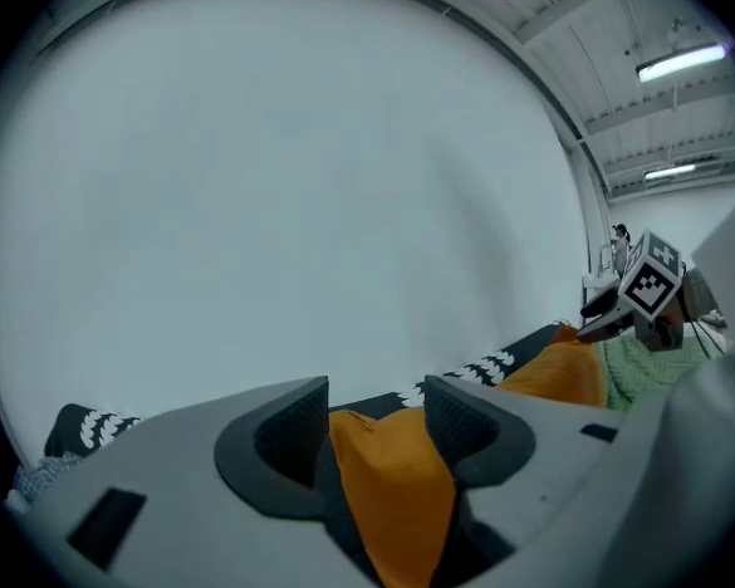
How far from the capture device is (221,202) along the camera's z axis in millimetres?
243

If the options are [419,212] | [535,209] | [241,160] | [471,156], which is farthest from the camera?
[535,209]

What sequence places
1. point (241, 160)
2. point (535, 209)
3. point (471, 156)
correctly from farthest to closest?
point (535, 209) → point (471, 156) → point (241, 160)

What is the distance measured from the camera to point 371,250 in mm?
322

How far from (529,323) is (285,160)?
77.7 cm

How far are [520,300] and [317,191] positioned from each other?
0.610 metres

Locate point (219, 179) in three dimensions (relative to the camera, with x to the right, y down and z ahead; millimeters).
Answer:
(-246, -184, 238)

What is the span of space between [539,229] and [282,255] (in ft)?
2.760

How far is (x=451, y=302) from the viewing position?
379 mm

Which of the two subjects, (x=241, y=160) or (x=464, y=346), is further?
(x=464, y=346)

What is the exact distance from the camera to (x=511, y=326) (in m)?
0.455

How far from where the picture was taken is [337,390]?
11.79 inches

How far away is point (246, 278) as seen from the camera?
0.850 ft

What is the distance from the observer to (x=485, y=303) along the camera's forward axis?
1.364ft

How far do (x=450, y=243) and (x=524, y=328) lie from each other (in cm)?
39.6

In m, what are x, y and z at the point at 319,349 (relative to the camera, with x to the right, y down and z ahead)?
(-0.076, 0.089, 0.292)

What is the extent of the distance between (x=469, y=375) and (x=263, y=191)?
0.514 metres

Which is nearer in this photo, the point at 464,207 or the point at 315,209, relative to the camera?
the point at 315,209

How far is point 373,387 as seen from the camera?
0.319 meters

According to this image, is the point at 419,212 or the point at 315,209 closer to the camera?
the point at 315,209

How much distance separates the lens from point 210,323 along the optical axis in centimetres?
24.0

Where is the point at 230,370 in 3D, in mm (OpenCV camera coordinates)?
(-209, 116, 248)

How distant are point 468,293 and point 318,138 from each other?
445 millimetres
